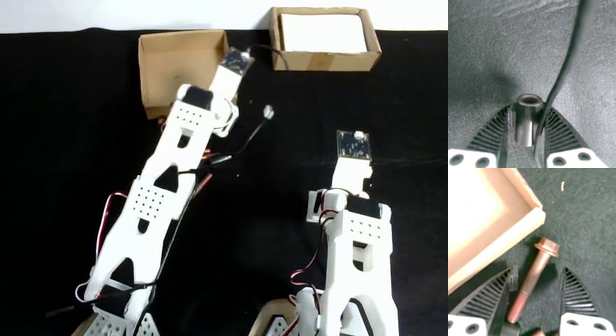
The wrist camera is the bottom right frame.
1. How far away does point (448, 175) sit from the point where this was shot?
11.3 centimeters
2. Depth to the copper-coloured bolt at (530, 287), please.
11.5 centimeters
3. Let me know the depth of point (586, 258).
11.4 centimeters
